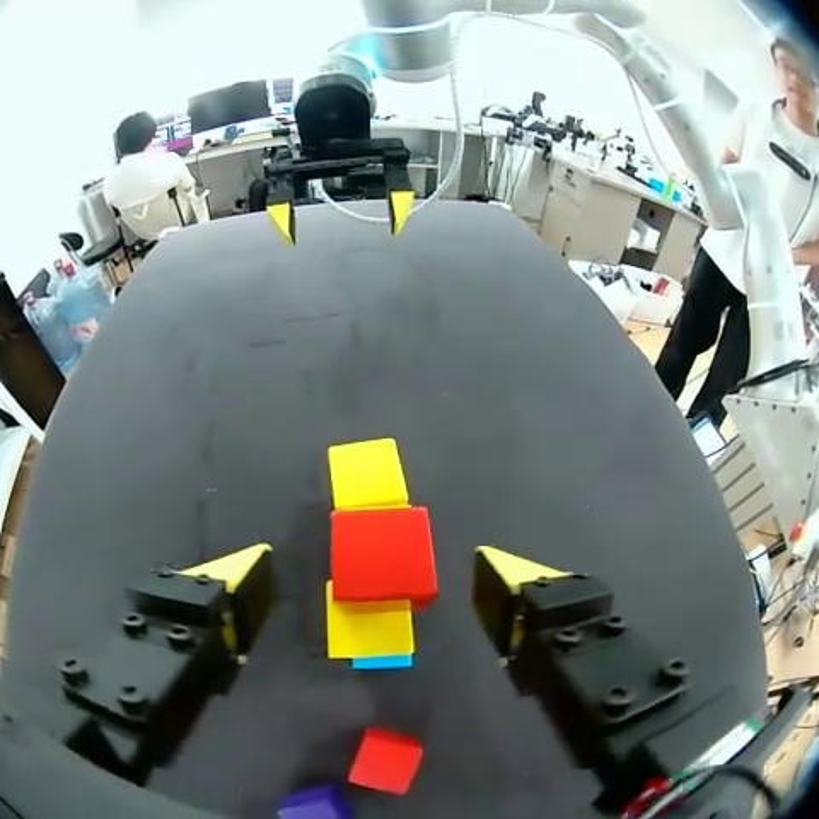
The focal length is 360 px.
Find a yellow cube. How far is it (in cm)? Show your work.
Position in the image: (364, 470)
Edge pixels: (332, 479), (401, 471)
Size in the image = √((401 - 332)² + (479 - 471)²) = 69 px
Actual size ≈ 3.0 cm
Distance = focal length × actual size / size in the image = 360 × 3.0 / 69 = 15.7 cm
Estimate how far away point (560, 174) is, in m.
1.427
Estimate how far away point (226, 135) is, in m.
1.739
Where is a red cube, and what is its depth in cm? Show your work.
Position in the image: (383, 546)
Edge pixels: (331, 557), (434, 557)
Size in the image = 434 - 331 = 103 px
Actual size ≈ 3.1 cm
Distance = focal length × actual size / size in the image = 360 × 3.1 / 103 = 10.8 cm
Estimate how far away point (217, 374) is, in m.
0.314
